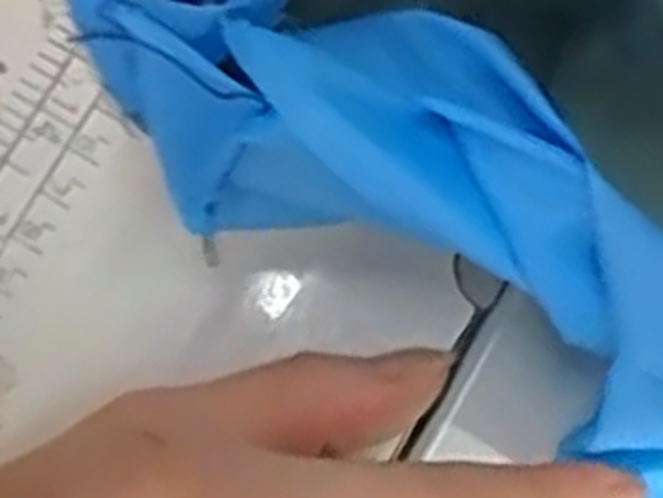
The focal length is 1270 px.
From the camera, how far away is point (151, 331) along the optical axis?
0.244 meters

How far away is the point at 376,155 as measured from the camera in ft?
0.622

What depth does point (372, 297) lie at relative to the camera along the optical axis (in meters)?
0.243

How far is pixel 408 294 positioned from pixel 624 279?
0.059m

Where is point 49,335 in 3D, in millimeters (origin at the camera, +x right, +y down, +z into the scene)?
(-54, 16, 244)

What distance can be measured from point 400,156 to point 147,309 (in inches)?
2.93

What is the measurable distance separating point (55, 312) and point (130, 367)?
1.8 cm

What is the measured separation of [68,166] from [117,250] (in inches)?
0.77

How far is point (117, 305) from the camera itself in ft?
0.803

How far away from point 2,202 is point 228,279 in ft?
0.153

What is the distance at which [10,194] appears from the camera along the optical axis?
0.812ft

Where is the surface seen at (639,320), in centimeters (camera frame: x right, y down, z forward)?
(4.7, 1.1, 19.3)

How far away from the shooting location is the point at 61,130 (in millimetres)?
249

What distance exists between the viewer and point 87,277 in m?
0.245

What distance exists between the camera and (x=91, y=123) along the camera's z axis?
0.249 metres

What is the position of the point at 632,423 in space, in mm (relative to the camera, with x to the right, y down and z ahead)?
(49, 28, 208)

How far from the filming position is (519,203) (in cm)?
20.0

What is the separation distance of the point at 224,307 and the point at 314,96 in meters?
0.072
